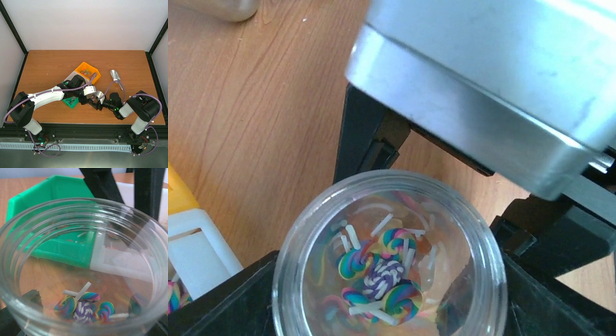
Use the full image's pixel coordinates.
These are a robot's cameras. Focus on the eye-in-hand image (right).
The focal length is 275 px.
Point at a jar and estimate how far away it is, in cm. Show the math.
Pixel: (391, 179)
Edges: (279, 253), (500, 253)
Apparent size = 500 - 279 = 221 px
True size ~ 6.8 cm
Distance from the camera = focal length * true size / apparent size = 275 * 6.8 / 221 = 8.5 cm
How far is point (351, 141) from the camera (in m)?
0.11
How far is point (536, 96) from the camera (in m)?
0.04
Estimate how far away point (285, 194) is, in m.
0.21
